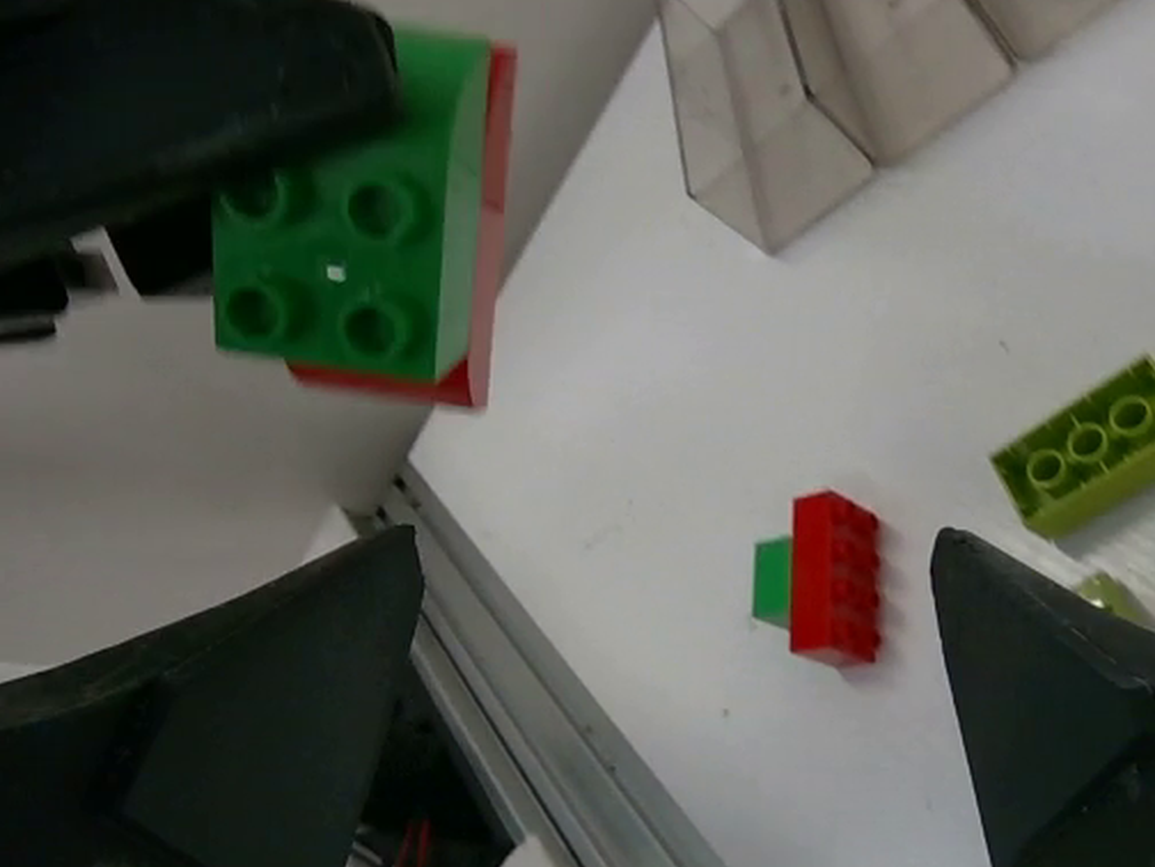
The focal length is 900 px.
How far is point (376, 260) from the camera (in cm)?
11.6
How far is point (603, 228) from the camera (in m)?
0.62
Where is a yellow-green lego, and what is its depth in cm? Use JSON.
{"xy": [1128, 432], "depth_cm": 29.1}
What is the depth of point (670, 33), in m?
0.55
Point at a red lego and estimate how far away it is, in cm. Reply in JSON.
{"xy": [837, 563], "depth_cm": 34.6}
